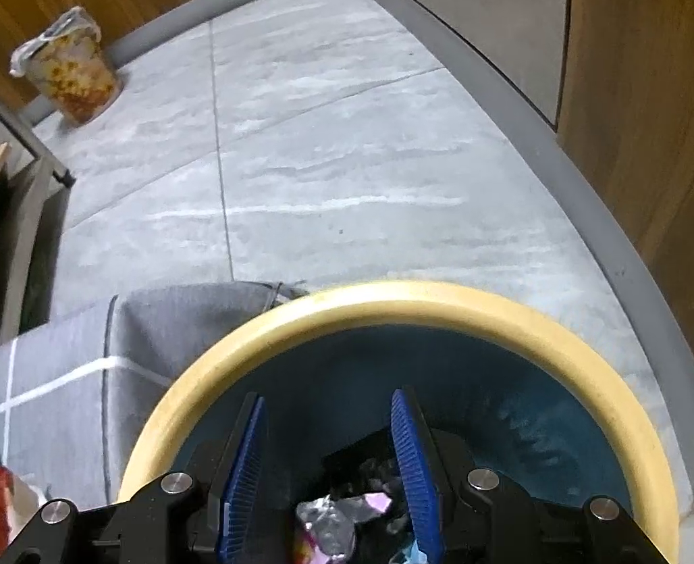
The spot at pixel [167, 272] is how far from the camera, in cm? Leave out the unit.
59.8
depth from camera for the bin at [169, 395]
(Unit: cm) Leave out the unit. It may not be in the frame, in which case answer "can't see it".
18.8
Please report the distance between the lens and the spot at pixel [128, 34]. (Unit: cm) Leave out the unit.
104.4
